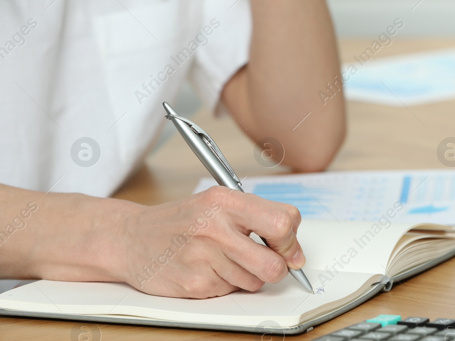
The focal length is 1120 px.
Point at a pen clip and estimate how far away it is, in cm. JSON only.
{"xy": [208, 143], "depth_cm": 61.6}
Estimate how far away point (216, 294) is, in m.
0.593
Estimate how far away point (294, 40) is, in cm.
89.2
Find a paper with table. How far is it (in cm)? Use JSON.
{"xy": [453, 194], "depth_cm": 76.1}
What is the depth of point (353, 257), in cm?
61.5
